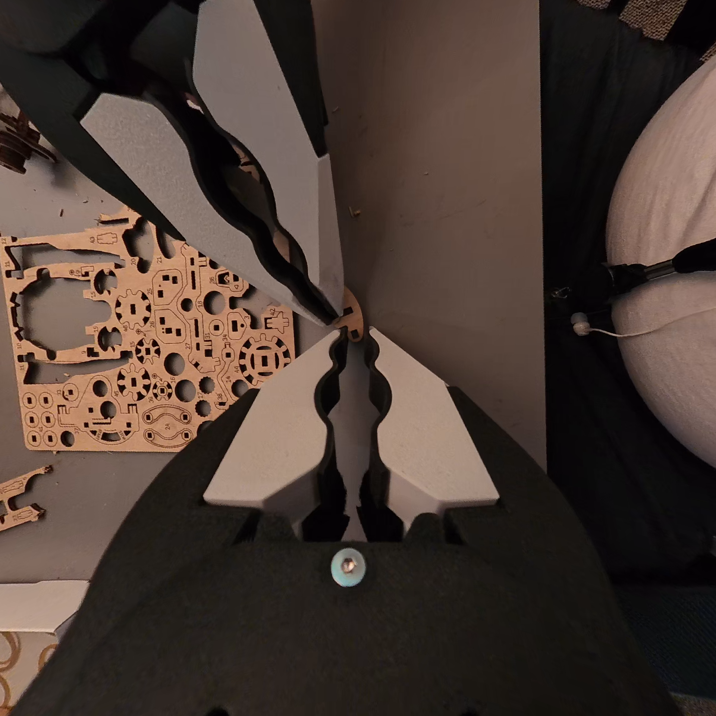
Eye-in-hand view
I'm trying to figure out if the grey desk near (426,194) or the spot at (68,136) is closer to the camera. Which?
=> spot at (68,136)
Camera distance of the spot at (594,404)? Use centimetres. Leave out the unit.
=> 26.0
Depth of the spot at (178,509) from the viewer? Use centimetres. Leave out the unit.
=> 6.3
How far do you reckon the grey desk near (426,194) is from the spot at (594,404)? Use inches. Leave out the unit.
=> 9.3
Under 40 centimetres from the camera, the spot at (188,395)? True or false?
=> true
